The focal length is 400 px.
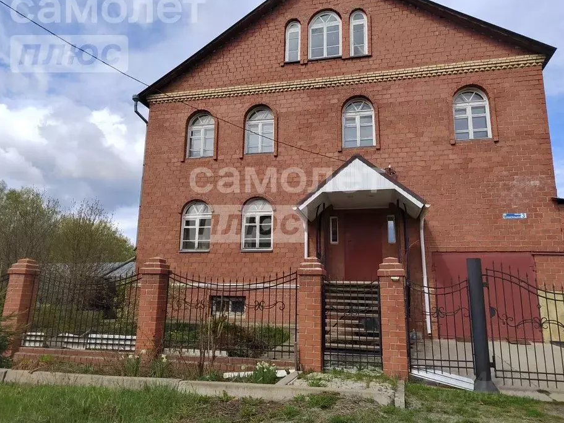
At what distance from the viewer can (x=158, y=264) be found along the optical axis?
294 inches

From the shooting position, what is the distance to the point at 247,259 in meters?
12.2

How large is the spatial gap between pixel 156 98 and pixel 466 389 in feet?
41.3

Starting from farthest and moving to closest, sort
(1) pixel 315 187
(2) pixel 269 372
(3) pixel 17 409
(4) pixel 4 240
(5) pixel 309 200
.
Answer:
1. (4) pixel 4 240
2. (1) pixel 315 187
3. (5) pixel 309 200
4. (2) pixel 269 372
5. (3) pixel 17 409

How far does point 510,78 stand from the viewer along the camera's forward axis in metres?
11.3

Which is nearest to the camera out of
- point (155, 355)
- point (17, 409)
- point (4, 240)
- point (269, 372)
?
point (17, 409)

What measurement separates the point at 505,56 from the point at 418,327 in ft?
26.2

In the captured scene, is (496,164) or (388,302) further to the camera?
(496,164)

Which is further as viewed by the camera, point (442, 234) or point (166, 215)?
point (166, 215)

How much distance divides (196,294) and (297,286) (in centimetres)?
588

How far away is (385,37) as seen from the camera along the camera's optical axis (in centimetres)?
1252

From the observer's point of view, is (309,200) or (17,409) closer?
(17,409)

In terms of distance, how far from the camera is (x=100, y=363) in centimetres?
699

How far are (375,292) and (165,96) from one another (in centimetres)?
998

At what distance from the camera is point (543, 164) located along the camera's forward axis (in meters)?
10.6

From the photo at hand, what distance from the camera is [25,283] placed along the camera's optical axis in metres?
7.87

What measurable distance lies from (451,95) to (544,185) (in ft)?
11.4

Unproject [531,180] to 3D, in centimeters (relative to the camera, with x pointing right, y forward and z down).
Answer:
(660, 1064, -83)

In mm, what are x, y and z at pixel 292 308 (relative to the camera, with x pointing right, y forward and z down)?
(268, 10642, 2545)

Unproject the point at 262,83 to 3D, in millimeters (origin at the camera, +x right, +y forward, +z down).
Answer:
(-645, 13264, -4248)

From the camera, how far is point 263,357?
23.8 feet

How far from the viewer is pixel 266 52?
13473 mm

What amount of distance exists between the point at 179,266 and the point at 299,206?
4.81 m
